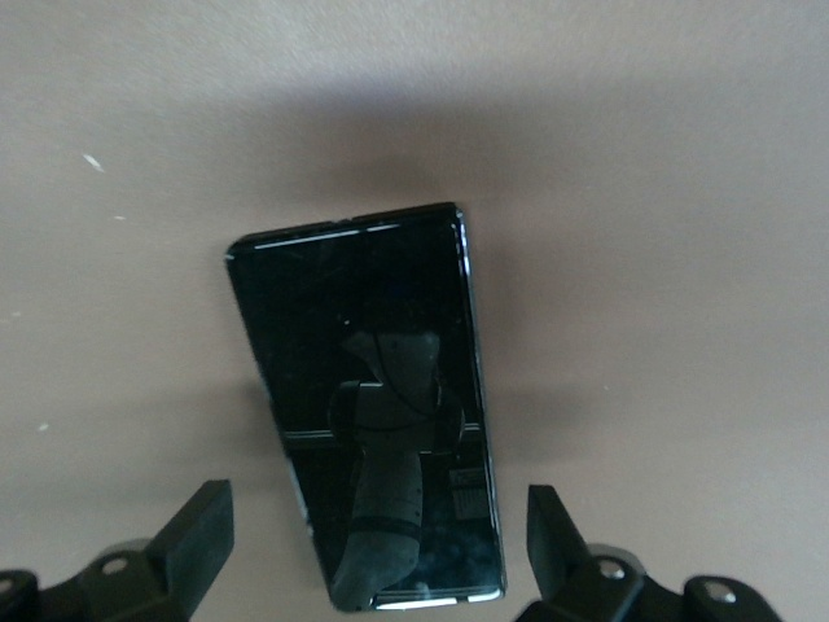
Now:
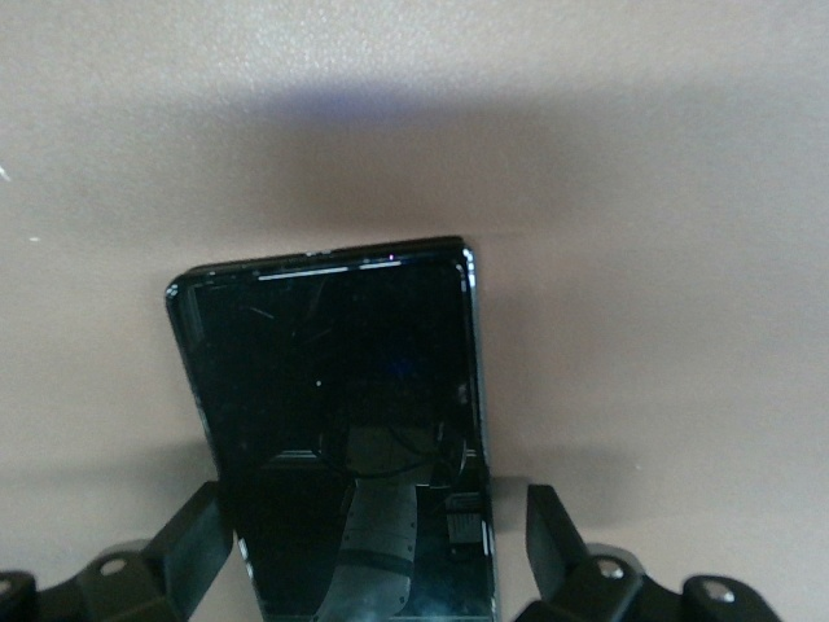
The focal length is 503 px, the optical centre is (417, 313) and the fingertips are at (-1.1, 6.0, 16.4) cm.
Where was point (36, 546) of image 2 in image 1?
[115, 475]
